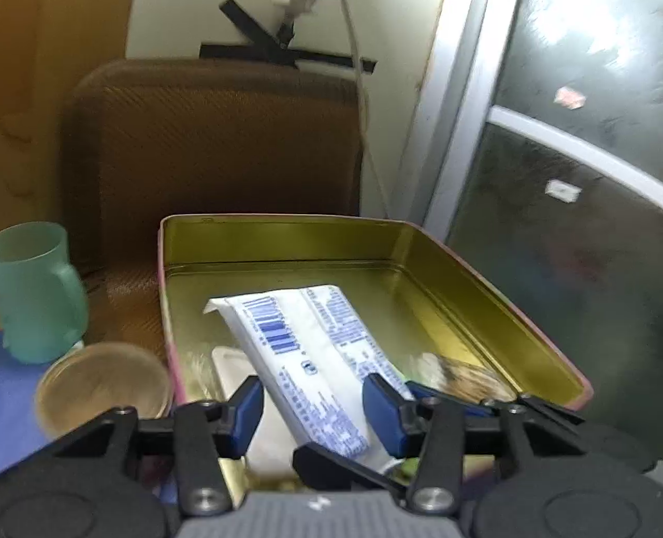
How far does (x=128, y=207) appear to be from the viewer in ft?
1.08

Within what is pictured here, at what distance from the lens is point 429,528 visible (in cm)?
4.9

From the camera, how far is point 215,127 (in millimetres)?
350

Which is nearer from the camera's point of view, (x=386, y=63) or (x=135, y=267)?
(x=135, y=267)

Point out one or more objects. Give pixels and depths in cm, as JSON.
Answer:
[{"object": "brown case", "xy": [217, 146], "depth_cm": 36.1}, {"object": "round brown lid", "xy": [103, 388], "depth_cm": 18.3}, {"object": "green plastic cup", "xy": [32, 291], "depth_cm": 22.5}, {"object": "open gold-lined tin", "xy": [491, 291], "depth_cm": 36.8}]

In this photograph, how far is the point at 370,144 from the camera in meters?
0.54

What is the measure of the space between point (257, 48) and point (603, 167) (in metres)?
0.41

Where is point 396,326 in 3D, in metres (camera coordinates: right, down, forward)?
(0.069, 0.060, 0.399)

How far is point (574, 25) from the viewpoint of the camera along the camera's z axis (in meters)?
0.34

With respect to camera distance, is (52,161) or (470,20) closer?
(52,161)

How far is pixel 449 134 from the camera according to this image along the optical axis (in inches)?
20.40

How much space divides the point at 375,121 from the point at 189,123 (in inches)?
11.04

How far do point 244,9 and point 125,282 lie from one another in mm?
310

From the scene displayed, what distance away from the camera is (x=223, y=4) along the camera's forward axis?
0.31 m

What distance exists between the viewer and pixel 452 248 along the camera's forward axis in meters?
0.56

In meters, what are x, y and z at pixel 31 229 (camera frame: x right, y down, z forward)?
(-0.258, -0.039, 0.256)

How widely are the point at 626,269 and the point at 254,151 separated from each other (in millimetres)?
447
